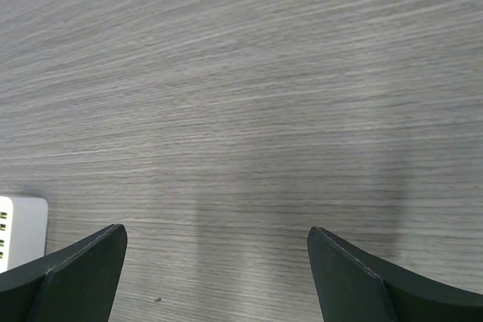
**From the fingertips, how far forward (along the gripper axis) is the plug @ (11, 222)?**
60 mm

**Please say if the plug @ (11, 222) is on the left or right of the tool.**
Left

